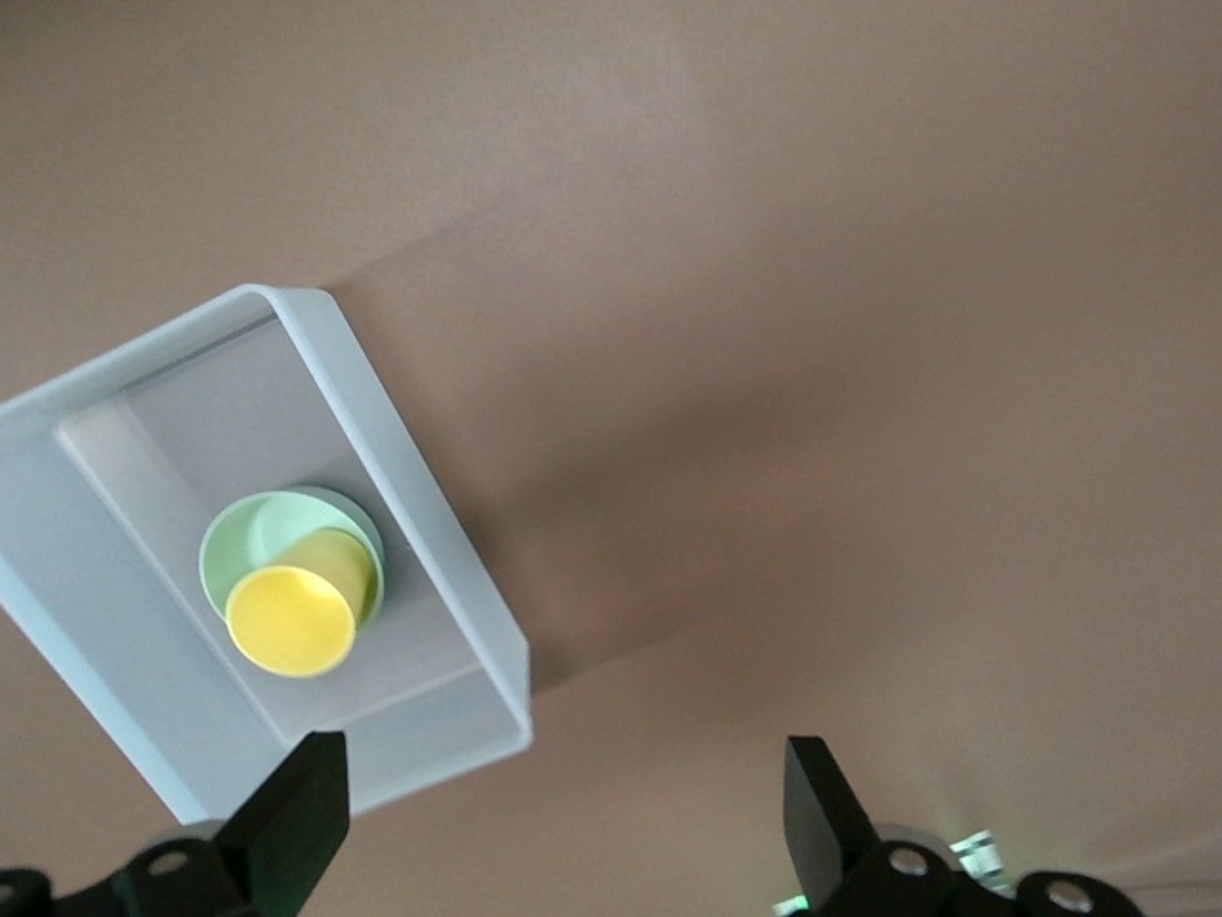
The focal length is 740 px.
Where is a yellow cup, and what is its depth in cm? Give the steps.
Pixel: (294, 612)
Edge pixels: (275, 558), (343, 660)
Size in pixels = sqrt((343 - 275)^2 + (660 - 558)^2) = 123 px
Real size ≈ 7.2 cm
Depth = focal length * real size / size in pixels = 740 * 7.2 / 123 = 43.3 cm
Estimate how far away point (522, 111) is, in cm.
44.8
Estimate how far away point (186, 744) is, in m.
0.488
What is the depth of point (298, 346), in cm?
38.4
